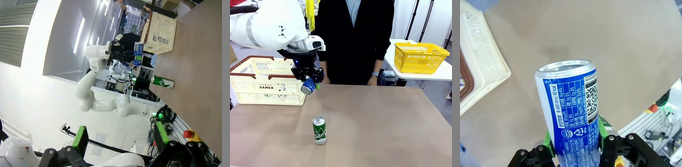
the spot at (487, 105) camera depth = 353 millimetres
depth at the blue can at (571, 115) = 91 millimetres
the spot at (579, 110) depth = 91 millimetres
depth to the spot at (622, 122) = 458 millimetres
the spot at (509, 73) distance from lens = 338 millimetres
